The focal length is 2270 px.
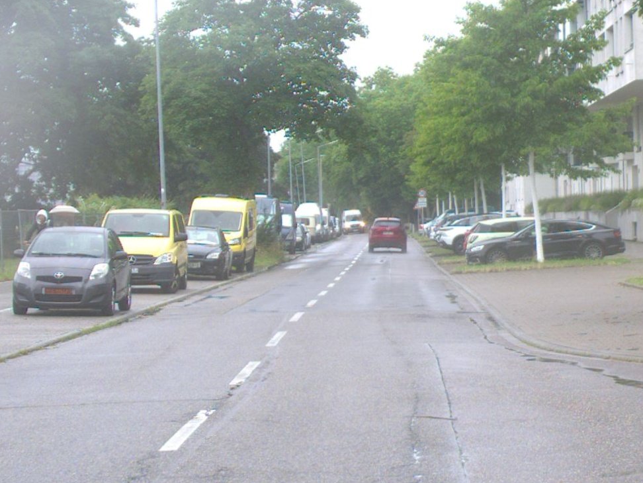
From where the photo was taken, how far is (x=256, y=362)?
2451 centimetres

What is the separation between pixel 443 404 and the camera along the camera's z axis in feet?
60.6

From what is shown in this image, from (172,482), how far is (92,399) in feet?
22.6

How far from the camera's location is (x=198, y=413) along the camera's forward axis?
18167 millimetres

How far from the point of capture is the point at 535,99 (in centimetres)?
6234

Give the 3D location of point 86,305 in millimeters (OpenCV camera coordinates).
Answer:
(-3938, 1064, 38211)

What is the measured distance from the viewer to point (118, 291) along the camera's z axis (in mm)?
38252

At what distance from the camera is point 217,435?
52.3 ft

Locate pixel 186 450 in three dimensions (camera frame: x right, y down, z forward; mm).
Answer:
(-887, 1367, 14938)

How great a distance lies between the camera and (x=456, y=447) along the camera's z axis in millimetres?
15043

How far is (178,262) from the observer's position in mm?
50315

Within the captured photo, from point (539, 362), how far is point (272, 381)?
4059mm

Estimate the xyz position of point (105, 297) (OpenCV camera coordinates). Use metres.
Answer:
(-3.63, 0.93, 38.25)

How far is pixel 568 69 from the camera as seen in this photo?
6353 centimetres
